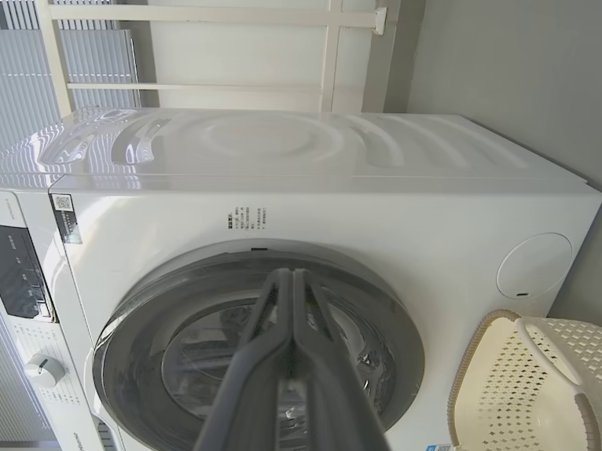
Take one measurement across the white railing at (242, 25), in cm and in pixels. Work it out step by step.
Real size ≈ 91.9 cm
Edges: (39, 25), (384, 25)
Apparent size = 384 − 39 = 345 px
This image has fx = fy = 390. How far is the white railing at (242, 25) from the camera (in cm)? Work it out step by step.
Depth = focal length × real size ÷ apparent size = 390 × 91.9 ÷ 345 = 103.9 cm
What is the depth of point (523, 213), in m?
0.47
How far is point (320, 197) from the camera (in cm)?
44.3
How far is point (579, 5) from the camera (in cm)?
51.8
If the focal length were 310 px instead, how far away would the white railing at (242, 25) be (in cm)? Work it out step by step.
Depth = focal length × real size ÷ apparent size = 310 × 91.9 ÷ 345 = 82.6 cm
